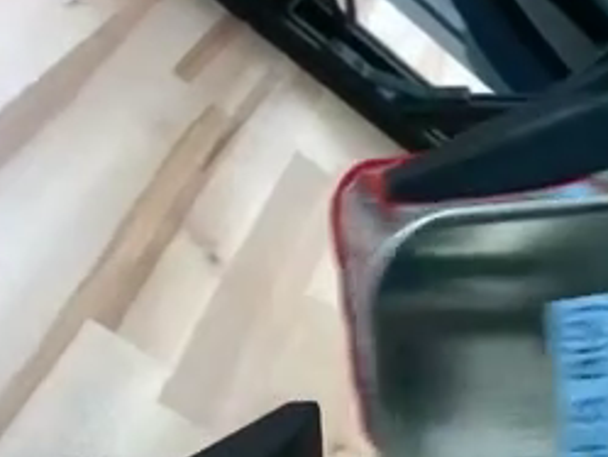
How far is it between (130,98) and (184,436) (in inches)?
8.01

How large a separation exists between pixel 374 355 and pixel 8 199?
33.4 cm

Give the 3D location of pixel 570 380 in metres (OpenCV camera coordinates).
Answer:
(0.033, 0.019, 0.095)

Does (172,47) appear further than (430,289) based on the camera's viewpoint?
Yes

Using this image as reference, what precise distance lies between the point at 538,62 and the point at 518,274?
169.5 centimetres

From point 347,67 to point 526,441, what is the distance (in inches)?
20.26

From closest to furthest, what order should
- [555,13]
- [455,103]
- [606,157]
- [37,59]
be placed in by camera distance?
[606,157], [37,59], [455,103], [555,13]

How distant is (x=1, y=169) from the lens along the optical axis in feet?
1.332

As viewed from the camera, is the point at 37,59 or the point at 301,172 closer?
the point at 37,59

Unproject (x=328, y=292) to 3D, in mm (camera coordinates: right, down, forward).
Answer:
(16, 38, 474)

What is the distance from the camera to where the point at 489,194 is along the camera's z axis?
0.417 feet

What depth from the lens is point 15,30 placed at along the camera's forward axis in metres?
0.465

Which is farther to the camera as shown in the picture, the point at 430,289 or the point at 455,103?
the point at 455,103

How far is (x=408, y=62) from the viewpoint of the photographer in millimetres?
672

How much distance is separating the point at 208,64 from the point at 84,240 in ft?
0.579

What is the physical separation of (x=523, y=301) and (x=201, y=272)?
34.7 cm

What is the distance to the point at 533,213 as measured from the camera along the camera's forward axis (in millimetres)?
94

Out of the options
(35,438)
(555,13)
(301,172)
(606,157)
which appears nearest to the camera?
(606,157)

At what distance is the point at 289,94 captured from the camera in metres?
0.569

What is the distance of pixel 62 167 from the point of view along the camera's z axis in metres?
0.426

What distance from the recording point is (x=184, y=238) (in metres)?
0.440

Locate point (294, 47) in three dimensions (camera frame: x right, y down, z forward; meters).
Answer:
(-0.003, -0.128, 0.589)

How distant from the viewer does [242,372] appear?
0.408 m
